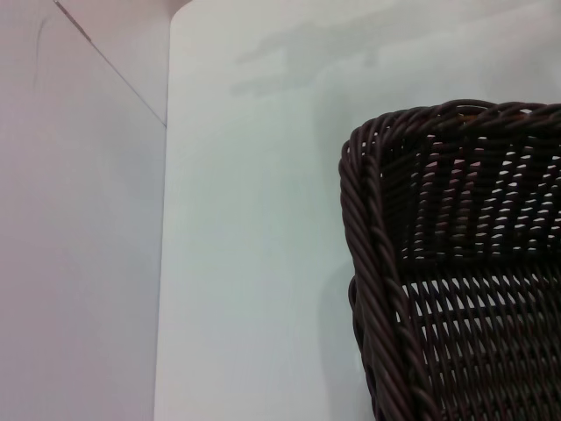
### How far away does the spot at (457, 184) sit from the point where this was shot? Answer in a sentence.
The scene depth at the spot at (457, 184) is 33.5 cm.

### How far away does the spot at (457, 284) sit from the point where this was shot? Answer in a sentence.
The scene depth at the spot at (457, 284) is 39.1 cm.

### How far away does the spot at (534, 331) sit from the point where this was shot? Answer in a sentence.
The scene depth at the spot at (534, 331) is 35.9 cm.

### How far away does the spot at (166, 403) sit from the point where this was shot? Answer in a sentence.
The scene depth at the spot at (166, 403) is 45.0 cm.

